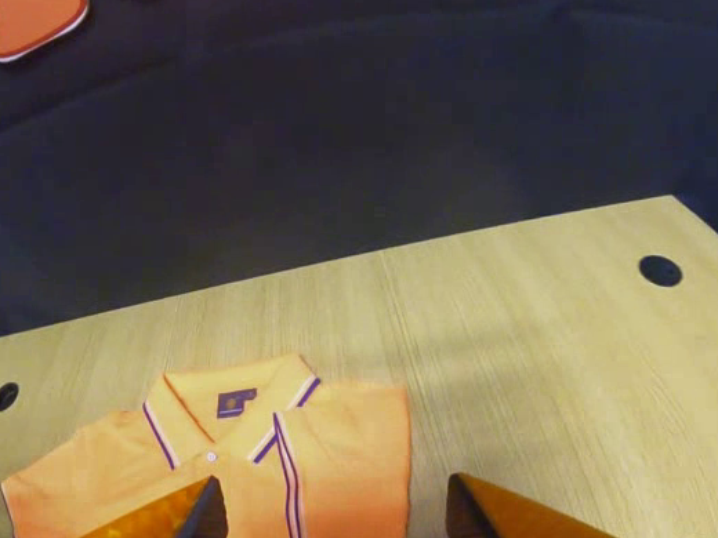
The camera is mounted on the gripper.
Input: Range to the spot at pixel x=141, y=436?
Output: about 337 mm
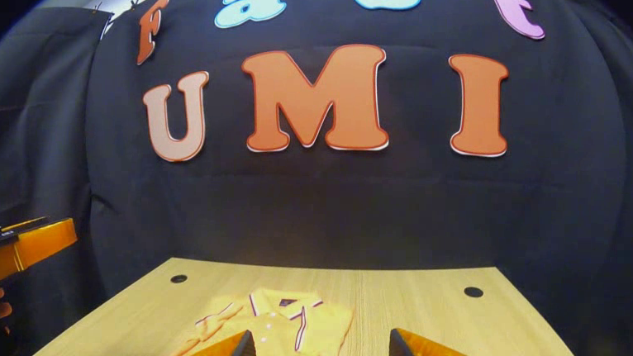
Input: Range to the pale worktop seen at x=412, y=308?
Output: about 459 mm
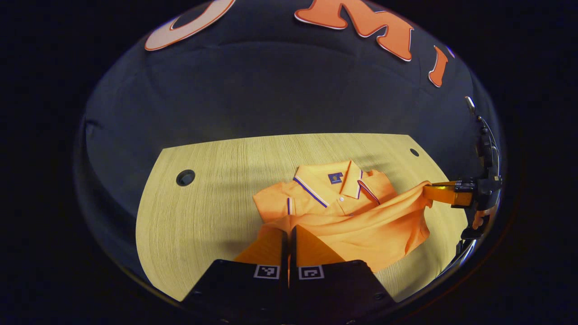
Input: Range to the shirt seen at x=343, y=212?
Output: about 257 mm
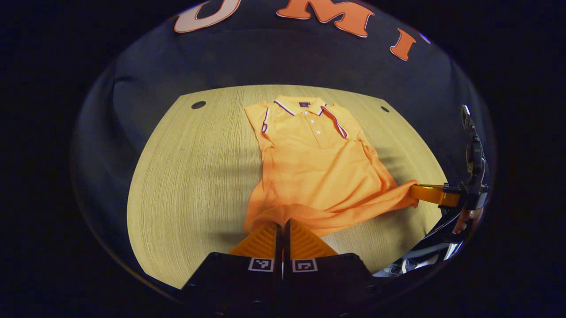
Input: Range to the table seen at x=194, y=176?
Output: about 230 mm
